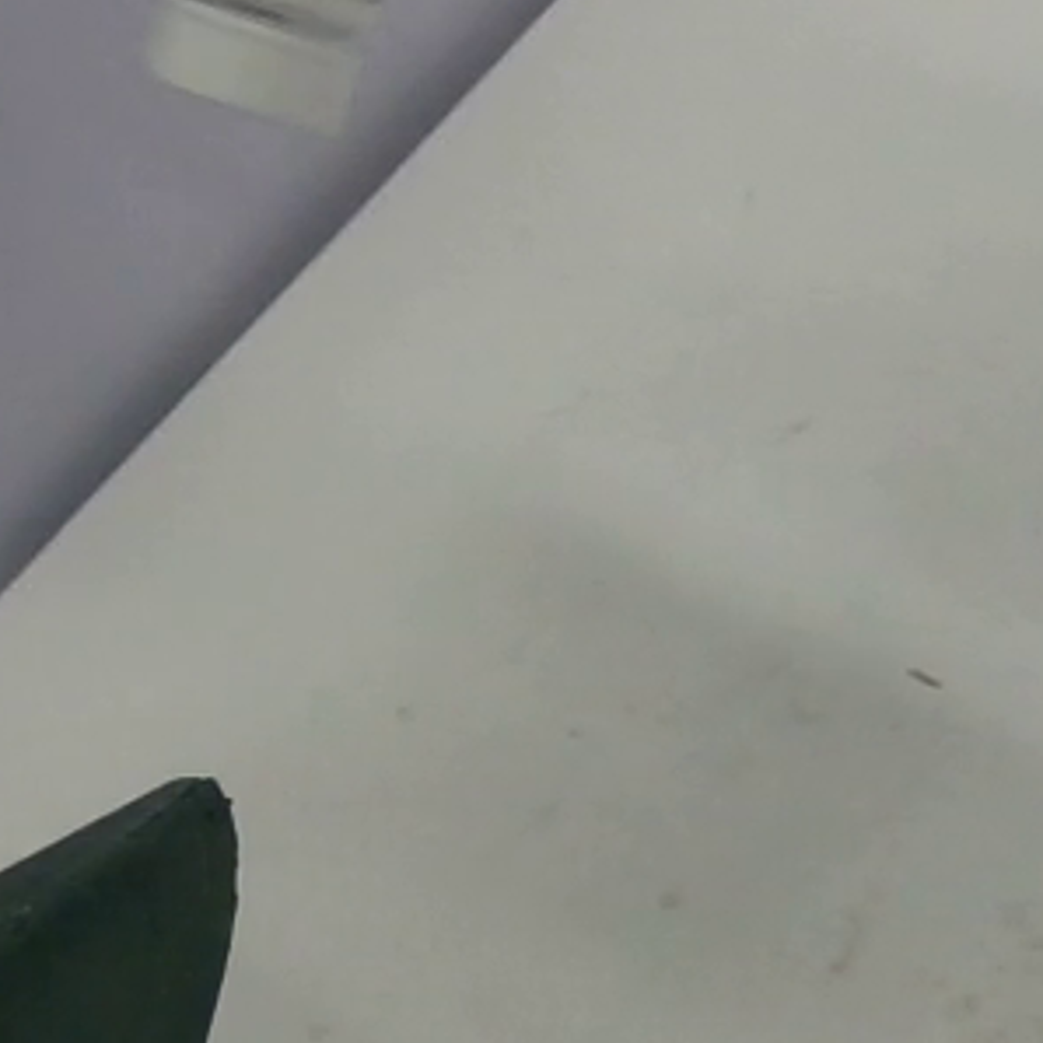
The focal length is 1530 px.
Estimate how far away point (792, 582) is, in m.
0.542
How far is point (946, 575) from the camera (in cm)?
52.3
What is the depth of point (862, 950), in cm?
46.0
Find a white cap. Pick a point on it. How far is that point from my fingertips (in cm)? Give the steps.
Where the fingertips would meet: pixel (661, 814), depth ≈ 14.9 cm
White cap: pixel (253, 33), depth ≈ 21.7 cm
Ahead = object depth - fingertip depth = 21.7 - 14.9 = 6.8 cm
Right of the fingertips ≈ -6.0 cm
Down from the fingertips ≈ -10.3 cm
Straight-line distance = √(ahead² + right² + down²) = √(6.8² + (-6.0)² + (-10.3)²) = 13.7 cm
